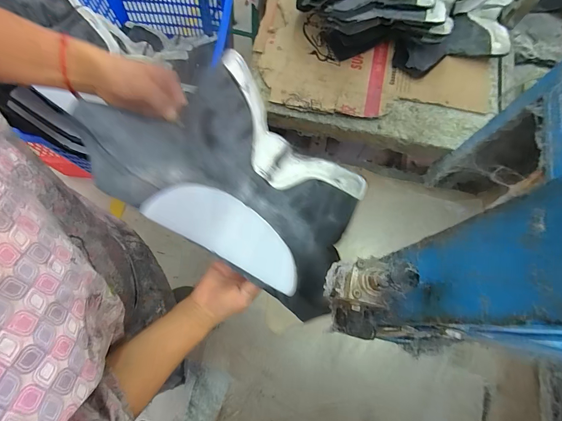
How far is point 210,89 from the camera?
0.364m

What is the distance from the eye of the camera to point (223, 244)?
40.6 centimetres

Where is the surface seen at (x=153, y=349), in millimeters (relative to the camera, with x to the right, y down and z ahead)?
(-151, 164, 359)

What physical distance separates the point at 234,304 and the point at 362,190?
0.244 m

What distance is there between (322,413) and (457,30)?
0.821 metres

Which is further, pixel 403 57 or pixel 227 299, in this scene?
pixel 403 57

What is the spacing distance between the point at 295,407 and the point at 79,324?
0.461 metres

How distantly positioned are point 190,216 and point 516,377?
0.478m

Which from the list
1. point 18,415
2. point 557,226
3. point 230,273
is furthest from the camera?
point 230,273

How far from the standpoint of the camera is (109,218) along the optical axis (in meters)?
0.537

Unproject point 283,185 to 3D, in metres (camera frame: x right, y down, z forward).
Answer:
(0.002, -0.033, 0.445)

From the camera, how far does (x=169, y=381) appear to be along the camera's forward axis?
2.385 feet

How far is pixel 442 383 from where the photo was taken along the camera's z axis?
0.558 meters

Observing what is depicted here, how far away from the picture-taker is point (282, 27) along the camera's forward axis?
725 mm

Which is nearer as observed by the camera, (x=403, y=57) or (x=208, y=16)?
(x=403, y=57)

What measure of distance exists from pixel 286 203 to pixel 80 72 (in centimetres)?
28.1

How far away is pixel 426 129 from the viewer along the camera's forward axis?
65.9 cm

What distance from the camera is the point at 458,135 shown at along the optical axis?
0.659m

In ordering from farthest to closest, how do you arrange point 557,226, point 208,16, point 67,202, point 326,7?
point 208,16 > point 326,7 > point 67,202 > point 557,226

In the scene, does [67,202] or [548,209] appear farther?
[67,202]

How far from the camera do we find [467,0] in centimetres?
73.3

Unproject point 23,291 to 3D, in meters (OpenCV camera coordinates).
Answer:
(-0.172, 0.054, 0.198)

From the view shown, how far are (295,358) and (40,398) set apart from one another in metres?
0.459
